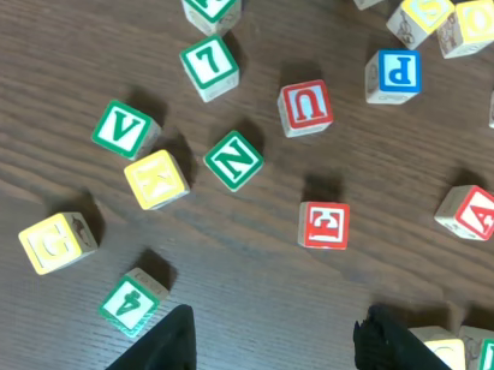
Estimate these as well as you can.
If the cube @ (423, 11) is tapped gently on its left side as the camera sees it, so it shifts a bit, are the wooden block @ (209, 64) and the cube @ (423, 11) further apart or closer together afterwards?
Further apart
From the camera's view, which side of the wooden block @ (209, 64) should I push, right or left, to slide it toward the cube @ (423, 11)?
Left
